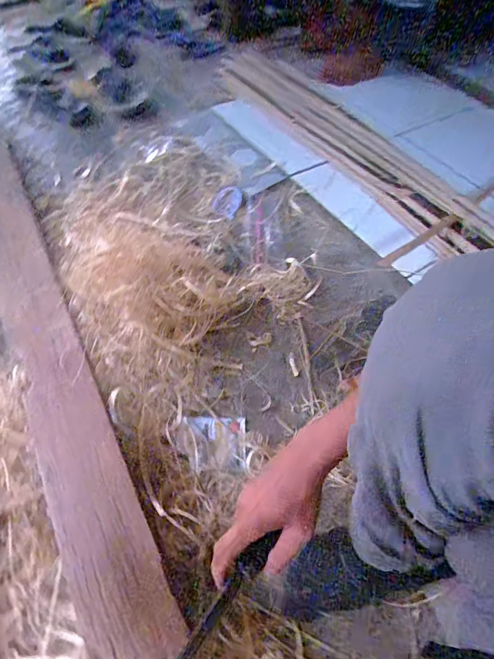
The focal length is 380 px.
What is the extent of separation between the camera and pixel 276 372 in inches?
28.08

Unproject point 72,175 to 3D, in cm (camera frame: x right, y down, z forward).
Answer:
(-44.0, -38.9, 97.1)

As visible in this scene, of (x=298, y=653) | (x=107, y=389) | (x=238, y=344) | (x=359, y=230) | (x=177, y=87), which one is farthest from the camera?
(x=177, y=87)

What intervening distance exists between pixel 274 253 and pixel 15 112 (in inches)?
34.70

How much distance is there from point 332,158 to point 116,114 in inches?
25.74

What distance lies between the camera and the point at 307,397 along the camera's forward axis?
68.2 cm

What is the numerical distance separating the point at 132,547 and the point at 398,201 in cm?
83.8

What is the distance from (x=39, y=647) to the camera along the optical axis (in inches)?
18.63

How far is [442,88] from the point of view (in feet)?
3.214

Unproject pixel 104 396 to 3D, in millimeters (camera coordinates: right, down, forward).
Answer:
(-228, 108, 617)

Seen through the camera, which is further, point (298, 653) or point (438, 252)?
point (438, 252)

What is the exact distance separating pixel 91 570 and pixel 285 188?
0.830m

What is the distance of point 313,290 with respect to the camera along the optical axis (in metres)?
0.793

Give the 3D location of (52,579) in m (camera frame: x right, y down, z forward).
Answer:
(-0.257, 0.331, 0.510)

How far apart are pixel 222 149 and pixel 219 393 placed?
68.8 centimetres

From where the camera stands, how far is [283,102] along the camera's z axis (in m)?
1.091

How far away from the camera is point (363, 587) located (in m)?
0.515

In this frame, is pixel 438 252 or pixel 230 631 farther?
pixel 438 252

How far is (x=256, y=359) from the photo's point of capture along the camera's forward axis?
0.727m

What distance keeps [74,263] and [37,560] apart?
48.4 centimetres

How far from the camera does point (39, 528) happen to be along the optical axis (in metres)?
0.534

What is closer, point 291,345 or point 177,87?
point 291,345

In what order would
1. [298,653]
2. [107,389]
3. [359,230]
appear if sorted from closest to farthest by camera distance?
[298,653] < [107,389] < [359,230]
